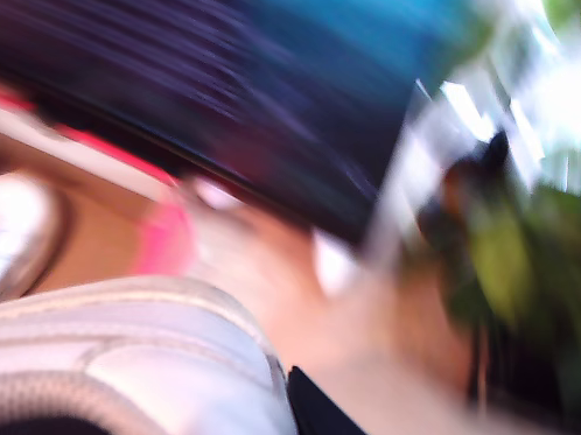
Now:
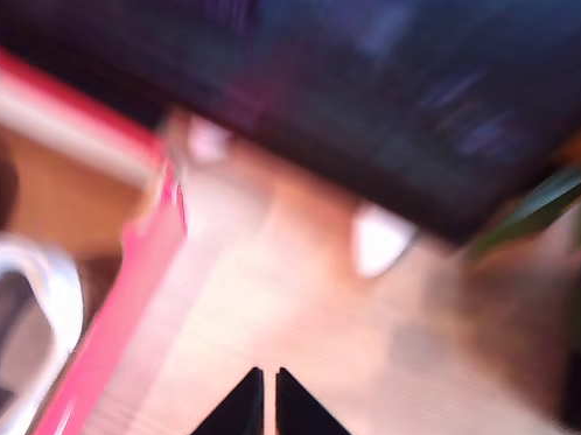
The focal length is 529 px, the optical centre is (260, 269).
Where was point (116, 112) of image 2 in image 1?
[151, 167]
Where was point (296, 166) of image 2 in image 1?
[266, 201]
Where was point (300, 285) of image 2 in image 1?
[277, 295]
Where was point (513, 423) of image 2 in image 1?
[435, 399]
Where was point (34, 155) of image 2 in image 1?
[86, 200]
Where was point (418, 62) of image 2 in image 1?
[324, 137]
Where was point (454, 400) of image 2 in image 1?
[390, 381]
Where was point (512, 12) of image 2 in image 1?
[364, 113]
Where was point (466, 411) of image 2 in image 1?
[399, 389]
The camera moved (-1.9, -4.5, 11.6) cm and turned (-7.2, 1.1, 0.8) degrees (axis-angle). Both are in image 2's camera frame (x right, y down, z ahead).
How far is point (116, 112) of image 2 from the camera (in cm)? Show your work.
In image 1: (151, 167)
Lens distortion: small
Corrected for the turn = (151, 167) rotated by (7.2, -1.1, -0.8) degrees = (135, 97)
Shift in x = 135 - 116 = 19 px
Pixels from centre = 135 - 260 = -125 px
Depth = (focal length · move right - pixels from centre · move ahead) / shift = (529 · (-1.9) - (-125) · 11.6) / 19 = (-1005.1 - (-1450)) / 19 = 444.9 / 19 = 23.4 cm
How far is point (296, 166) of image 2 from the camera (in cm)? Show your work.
In image 1: (266, 201)
Lens distortion: small
Corrected for the turn = (266, 201) rotated by (7.2, -1.1, -0.8) degrees = (254, 132)
Shift in x = 254 - 296 = -42 px
Pixels from centre = 254 - 260 = -6 px
Depth = (focal length · move right - pixels from centre · move ahead) / shift = (529 · (-1.9) - (-6) · 11.6) / (-42) = (-1005.1 - (-69.6)) / (-42) = -935.5 / (-42) = 22.3 cm
